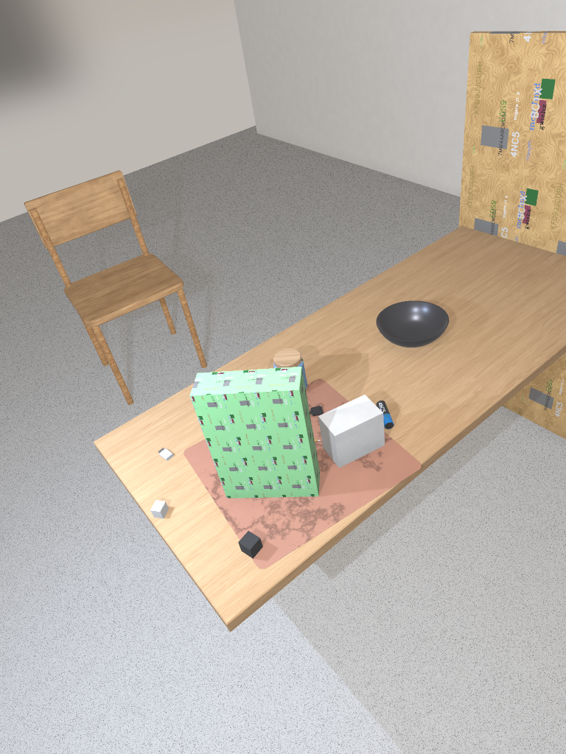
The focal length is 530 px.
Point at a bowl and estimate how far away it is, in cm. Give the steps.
Pixel: (412, 323)
Edge pixels: (376, 323), (447, 323)
Apparent size = 447 - 376 = 71 px
Real size ≈ 17.4 cm
Depth = focal length · real size / apparent size = 530 · 17.4 / 71 = 129.9 cm
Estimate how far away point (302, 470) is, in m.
0.979
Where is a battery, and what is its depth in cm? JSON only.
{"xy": [386, 414], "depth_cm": 113.4}
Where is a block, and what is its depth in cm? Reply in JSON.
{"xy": [159, 509], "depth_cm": 103.3}
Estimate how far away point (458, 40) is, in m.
3.023
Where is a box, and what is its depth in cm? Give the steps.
Pixel: (259, 431)
Edge pixels: (204, 437), (312, 431)
Apparent size = √((312 - 204)² + (437 - 431)²) = 108 px
Real size ≈ 19.1 cm
Depth = focal length · real size / apparent size = 530 · 19.1 / 108 = 93.7 cm
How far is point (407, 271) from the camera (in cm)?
160.9
